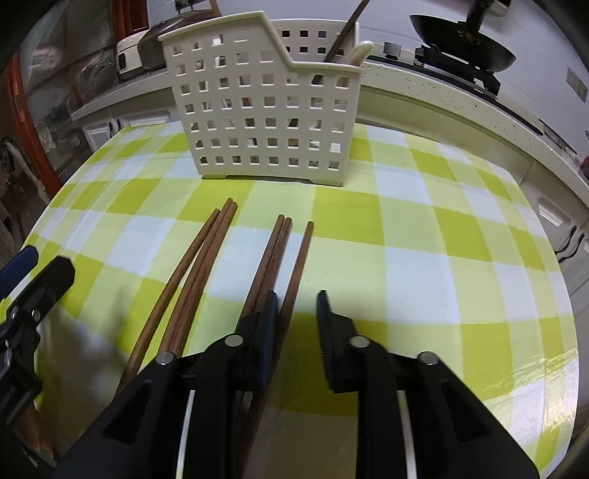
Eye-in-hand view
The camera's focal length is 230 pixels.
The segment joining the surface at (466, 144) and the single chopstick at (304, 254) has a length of 34.5 centimeters.
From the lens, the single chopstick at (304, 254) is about 15.4 centimeters away.
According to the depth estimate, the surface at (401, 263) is 14.9 centimeters from the camera.
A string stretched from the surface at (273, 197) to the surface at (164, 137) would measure 25.0 centimeters.
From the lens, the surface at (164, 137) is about 28.8 centimeters away.
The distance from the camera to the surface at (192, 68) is 11.6 centimeters.
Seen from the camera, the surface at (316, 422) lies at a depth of 9.0 centimeters.
